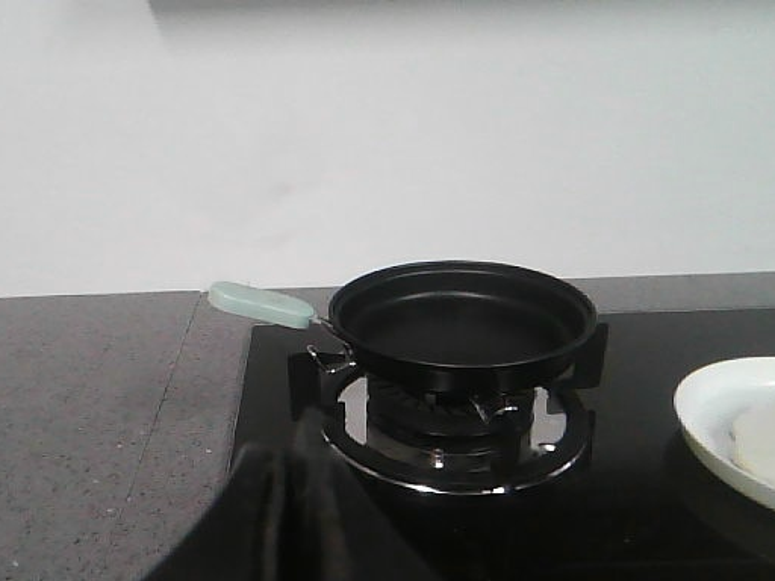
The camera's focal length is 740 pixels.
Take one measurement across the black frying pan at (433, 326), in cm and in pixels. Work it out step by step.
Physical size ≈ 15.9 cm
Edges: (329, 327), (595, 327)
Apparent size = 595 - 329 = 266 px
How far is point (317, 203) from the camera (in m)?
0.735
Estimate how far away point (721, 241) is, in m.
0.749
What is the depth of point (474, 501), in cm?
43.4
